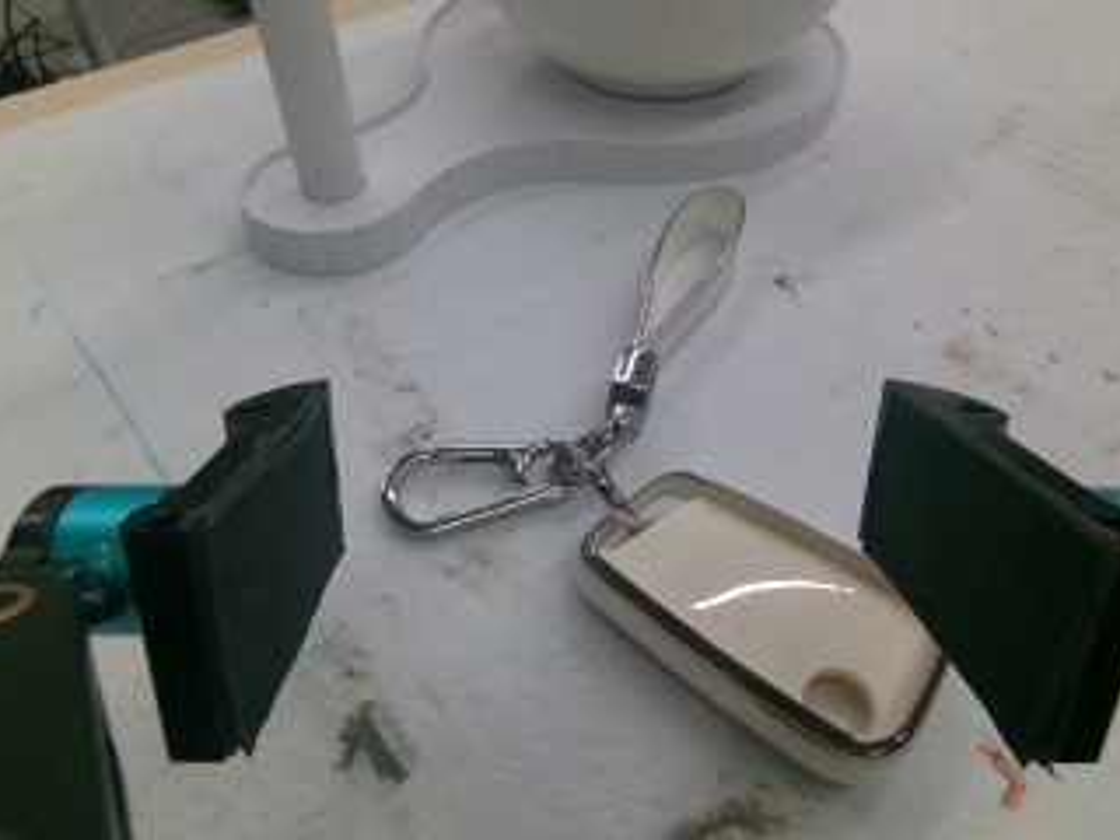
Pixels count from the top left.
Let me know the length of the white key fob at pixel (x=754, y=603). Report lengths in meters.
0.059 m
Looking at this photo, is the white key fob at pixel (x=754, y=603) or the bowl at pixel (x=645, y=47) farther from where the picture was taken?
the bowl
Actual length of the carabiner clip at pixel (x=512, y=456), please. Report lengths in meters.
0.043 m
